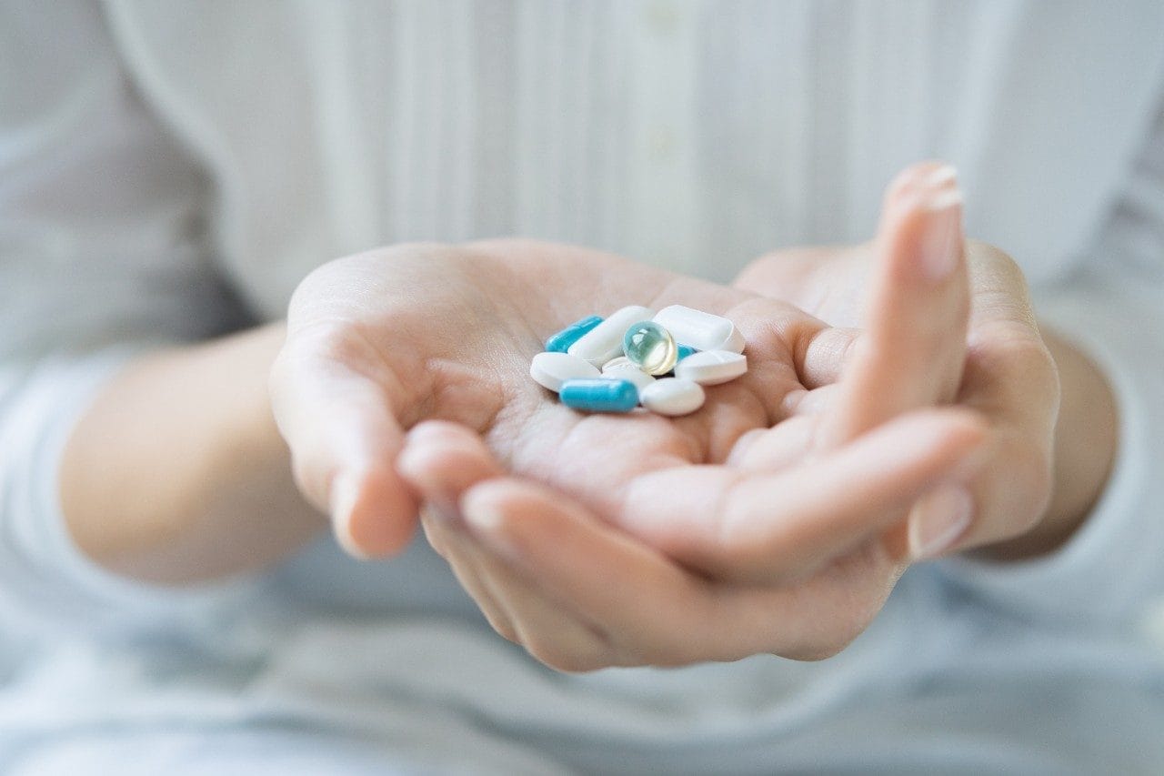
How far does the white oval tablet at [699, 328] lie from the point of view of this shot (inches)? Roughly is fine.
That's 12 in.
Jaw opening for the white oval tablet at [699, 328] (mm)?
Something like 7 mm.
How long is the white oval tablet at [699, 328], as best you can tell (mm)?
I'd say 19 mm.
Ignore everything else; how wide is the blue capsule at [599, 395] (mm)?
About 6 mm, judging by the image.
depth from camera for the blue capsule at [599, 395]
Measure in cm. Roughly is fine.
Its depth is about 27 cm.
